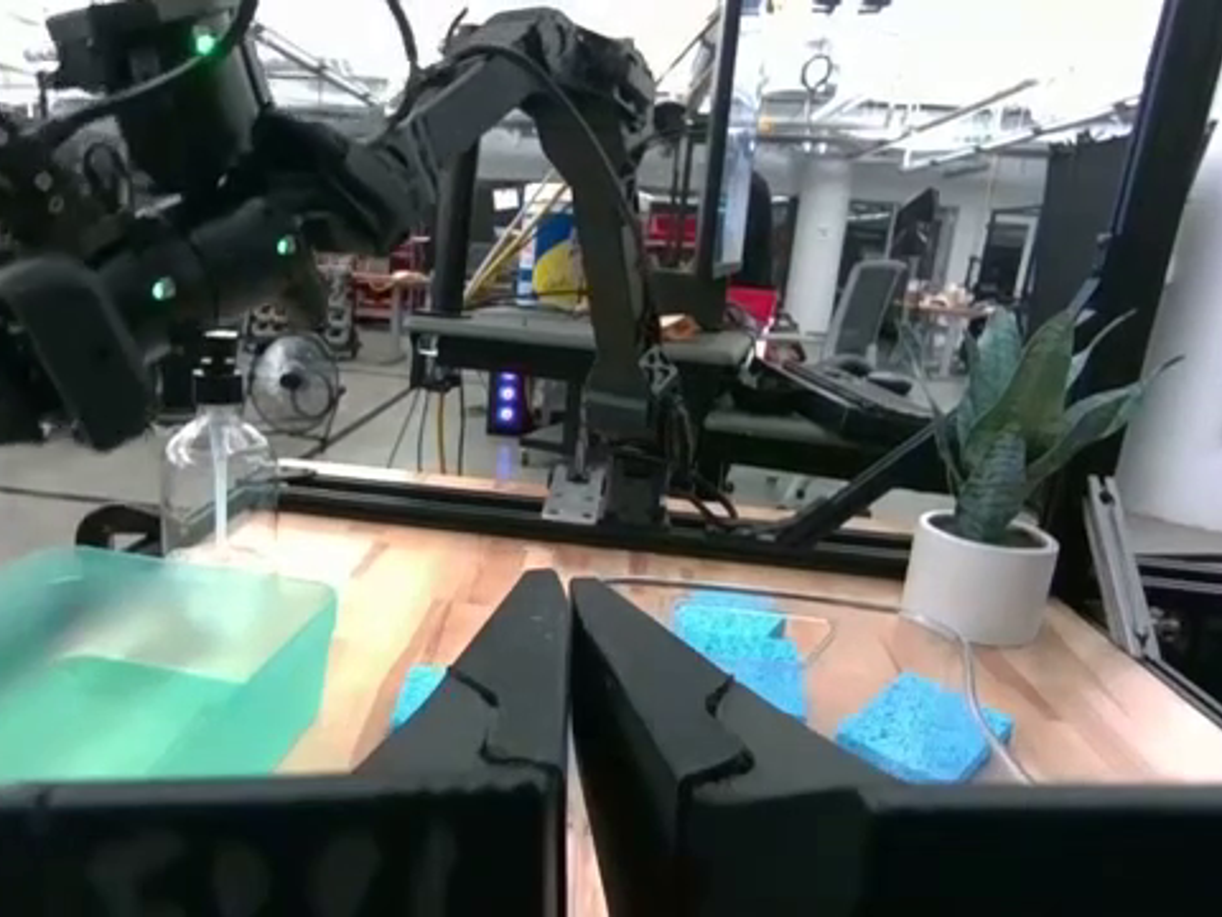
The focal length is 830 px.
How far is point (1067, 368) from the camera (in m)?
0.57
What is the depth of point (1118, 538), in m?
0.64
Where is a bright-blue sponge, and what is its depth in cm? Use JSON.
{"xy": [912, 734], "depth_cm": 48.2}
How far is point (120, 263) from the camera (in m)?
0.31
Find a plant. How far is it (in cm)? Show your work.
Location: (1014, 431)
Edge pixels: (967, 348), (1074, 454)
Size in pixels = sqrt((1074 - 967)^2 + (454 - 348)^2) = 151 px
Real size ≈ 10.5 cm
Distance = focal length * real size / size in pixels = 830 * 10.5 / 151 = 57.7 cm
